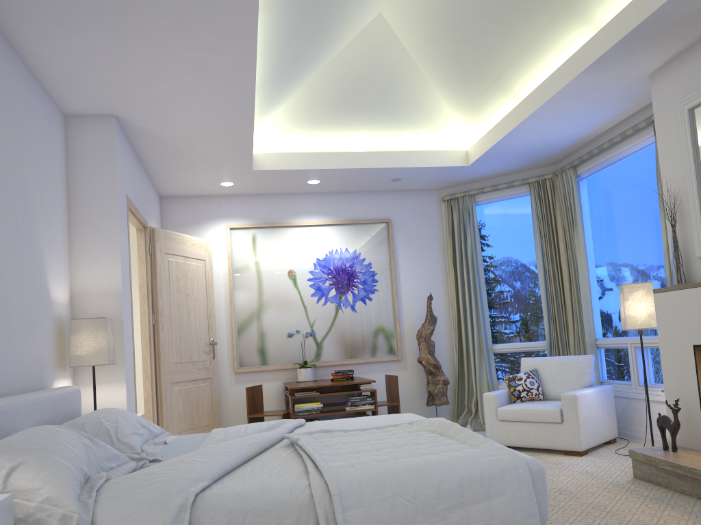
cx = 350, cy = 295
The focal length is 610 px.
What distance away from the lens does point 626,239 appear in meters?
4.94

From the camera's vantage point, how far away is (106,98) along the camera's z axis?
364 centimetres

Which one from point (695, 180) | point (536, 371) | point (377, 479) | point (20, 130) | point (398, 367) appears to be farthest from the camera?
point (398, 367)

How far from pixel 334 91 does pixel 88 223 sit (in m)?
2.33

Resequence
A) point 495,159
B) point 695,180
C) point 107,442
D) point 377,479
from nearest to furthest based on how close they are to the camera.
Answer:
1. point 377,479
2. point 107,442
3. point 695,180
4. point 495,159

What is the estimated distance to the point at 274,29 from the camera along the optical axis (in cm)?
370

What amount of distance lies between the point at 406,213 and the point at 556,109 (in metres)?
2.26

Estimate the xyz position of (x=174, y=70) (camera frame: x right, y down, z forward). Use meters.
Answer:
(-0.97, -1.24, 3.35)

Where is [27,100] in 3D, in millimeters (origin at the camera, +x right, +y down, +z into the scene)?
(-1675, -1007, 3138)

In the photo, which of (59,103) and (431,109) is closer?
(59,103)

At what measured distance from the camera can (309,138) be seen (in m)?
5.41

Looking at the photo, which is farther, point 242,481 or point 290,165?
point 290,165

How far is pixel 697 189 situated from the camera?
3.48 m

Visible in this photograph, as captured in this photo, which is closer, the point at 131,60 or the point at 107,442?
the point at 107,442

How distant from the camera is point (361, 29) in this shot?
463 centimetres

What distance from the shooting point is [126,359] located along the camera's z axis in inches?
150

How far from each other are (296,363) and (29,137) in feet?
10.8

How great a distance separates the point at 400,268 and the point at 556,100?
8.35 feet

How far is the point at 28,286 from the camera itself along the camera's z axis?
3000 millimetres

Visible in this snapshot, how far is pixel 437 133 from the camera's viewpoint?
18.4ft

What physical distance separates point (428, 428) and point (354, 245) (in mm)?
3870

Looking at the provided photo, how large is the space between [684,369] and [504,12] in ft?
8.23

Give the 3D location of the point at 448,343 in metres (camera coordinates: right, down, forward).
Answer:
(1.02, 0.51, 6.32)
